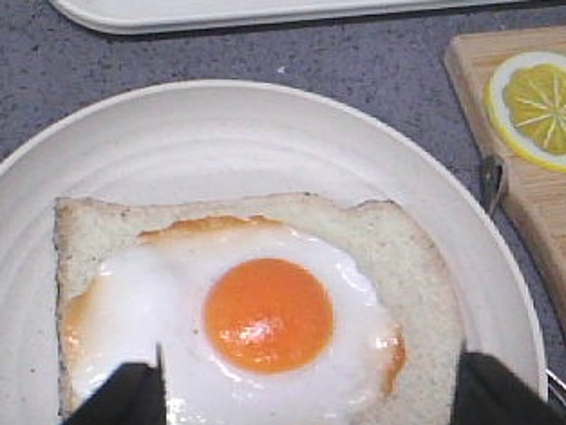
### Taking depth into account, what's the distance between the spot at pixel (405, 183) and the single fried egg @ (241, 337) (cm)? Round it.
9 cm

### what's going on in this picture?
a fried egg sits on a slice of bread on a pale round plate, with a lemon slice on a wooden board off to the right.

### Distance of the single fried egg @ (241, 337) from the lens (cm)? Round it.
28 cm

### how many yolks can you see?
there's just one yolk.

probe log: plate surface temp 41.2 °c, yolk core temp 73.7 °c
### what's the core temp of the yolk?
the yolk's core temp is 73.7 °c.

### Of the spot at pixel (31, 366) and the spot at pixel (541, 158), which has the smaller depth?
The spot at pixel (31, 366)

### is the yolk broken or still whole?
the yolk is still whole.

